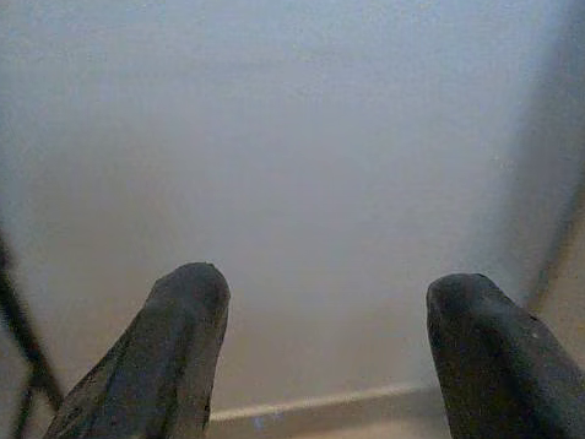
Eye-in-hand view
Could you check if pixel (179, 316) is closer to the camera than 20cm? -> yes
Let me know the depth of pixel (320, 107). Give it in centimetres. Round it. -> 52cm
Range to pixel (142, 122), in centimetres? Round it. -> 49cm
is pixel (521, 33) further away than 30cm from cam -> yes
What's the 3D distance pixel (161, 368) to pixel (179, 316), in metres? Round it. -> 0.01m
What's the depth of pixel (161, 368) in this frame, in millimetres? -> 64mm
